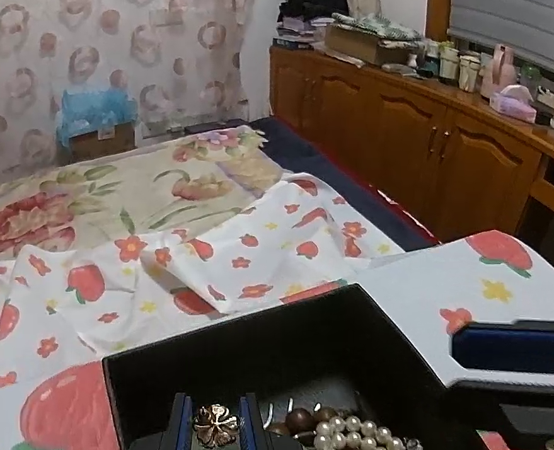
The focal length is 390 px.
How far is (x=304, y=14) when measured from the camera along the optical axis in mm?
1830

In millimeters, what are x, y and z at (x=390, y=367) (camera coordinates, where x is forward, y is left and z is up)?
(170, -56, -65)

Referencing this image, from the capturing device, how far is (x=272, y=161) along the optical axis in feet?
3.787

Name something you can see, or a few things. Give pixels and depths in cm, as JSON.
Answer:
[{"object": "gold flower brooch", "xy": [215, 426], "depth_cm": 11.6}]

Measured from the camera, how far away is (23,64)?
1.404 meters

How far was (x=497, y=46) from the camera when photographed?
123.0cm

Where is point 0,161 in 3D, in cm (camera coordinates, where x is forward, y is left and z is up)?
(152.4, 129.7, 38.2)

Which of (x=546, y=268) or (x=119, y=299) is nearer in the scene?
(x=546, y=268)

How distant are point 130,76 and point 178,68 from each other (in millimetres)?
242

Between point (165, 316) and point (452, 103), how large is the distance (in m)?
1.221

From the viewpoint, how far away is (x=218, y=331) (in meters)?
0.160

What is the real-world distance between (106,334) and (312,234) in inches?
14.93

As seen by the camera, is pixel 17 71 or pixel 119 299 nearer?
pixel 119 299

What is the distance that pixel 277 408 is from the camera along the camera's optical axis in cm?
18.6

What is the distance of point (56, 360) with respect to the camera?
42.7 cm

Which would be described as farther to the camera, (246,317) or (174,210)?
(174,210)

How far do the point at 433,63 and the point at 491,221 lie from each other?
0.796 metres

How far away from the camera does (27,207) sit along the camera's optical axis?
0.898m
